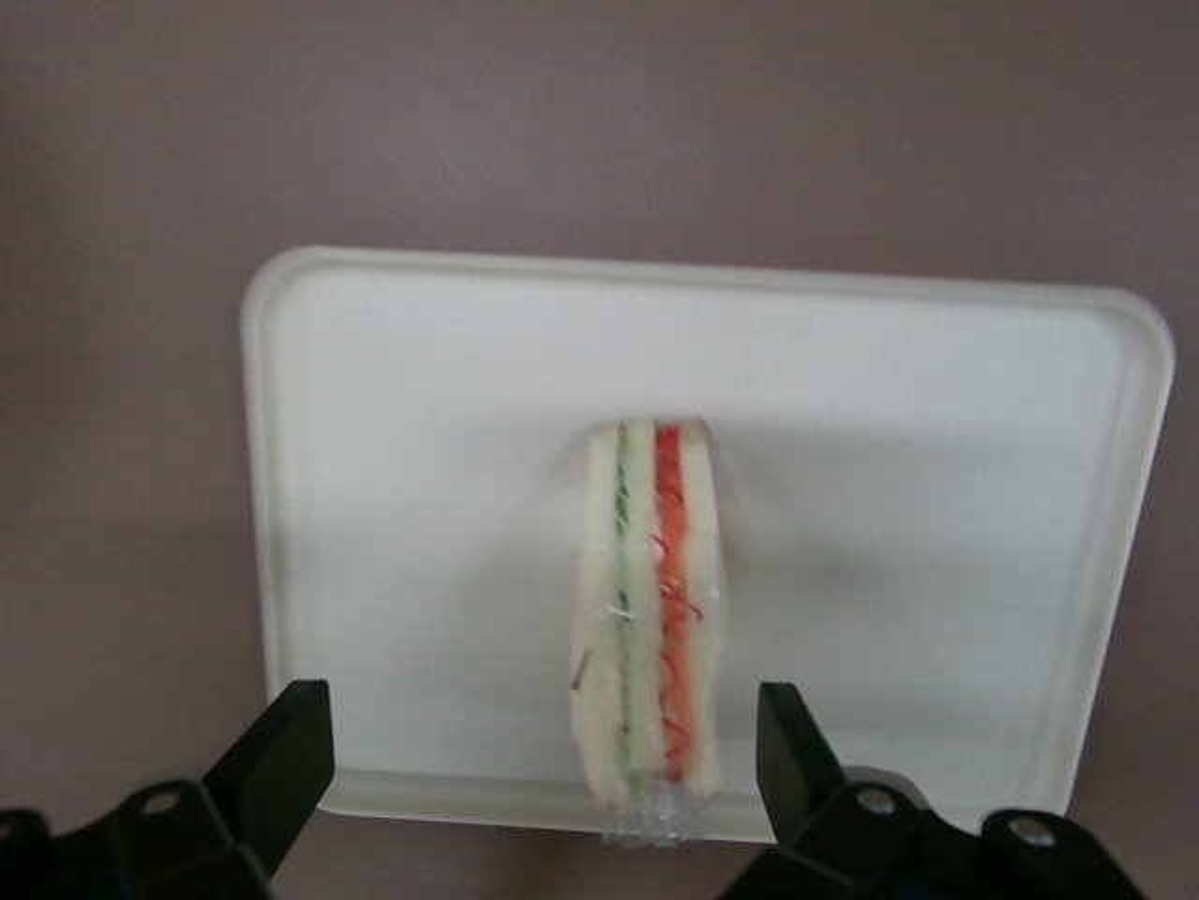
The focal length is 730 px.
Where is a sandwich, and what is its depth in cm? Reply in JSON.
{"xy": [647, 612], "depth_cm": 27.1}
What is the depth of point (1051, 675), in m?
0.335
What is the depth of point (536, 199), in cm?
29.5
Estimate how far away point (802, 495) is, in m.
0.319
